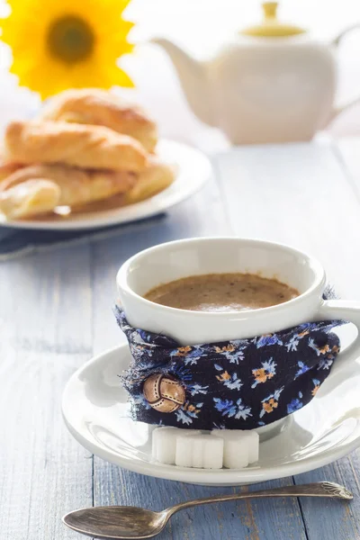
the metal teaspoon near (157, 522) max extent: 11.8 cm.
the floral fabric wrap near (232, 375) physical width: 3.9 cm.
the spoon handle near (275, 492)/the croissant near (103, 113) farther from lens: The croissant.
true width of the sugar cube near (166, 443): 1.7 cm.
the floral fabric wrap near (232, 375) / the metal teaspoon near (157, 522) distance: 7.2 cm.
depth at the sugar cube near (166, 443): 55.2 cm.
